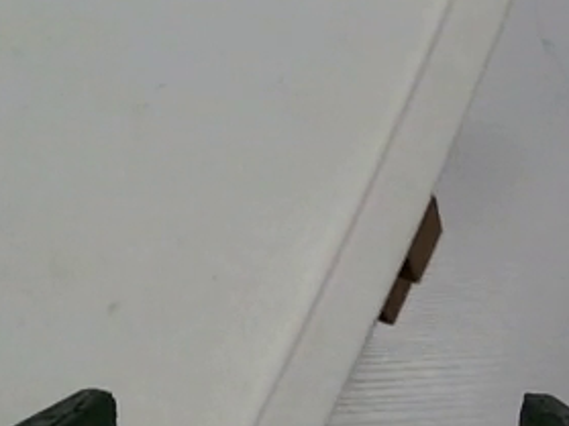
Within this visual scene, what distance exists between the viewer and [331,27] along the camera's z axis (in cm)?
22.4

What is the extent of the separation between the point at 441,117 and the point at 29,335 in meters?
0.118

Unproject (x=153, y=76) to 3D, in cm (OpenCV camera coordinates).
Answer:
(-3.4, -3.5, 22.0)

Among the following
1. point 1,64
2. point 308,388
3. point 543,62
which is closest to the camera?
point 308,388

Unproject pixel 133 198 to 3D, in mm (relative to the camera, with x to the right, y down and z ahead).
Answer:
(-38, -3, 210)

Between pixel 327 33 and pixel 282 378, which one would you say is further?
pixel 327 33

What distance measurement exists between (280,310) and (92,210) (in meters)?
0.054

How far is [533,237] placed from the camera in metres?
0.462

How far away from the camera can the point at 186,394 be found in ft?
0.633

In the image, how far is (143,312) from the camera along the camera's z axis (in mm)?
200

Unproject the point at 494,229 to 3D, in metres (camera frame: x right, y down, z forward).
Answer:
(0.122, 0.010, 0.462)

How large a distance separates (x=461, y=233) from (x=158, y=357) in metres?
0.296

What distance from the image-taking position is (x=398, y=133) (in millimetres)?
210

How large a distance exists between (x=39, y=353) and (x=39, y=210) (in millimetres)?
37

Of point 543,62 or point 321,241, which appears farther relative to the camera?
point 543,62

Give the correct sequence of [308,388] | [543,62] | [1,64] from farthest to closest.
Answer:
[543,62] > [1,64] > [308,388]

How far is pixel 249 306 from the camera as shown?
200mm

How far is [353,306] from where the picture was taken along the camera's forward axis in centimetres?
19.7

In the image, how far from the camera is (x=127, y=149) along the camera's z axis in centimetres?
21.4

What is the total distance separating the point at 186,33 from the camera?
224mm

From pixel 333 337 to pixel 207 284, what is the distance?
0.113ft

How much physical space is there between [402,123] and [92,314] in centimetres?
9.2

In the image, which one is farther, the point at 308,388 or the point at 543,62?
the point at 543,62
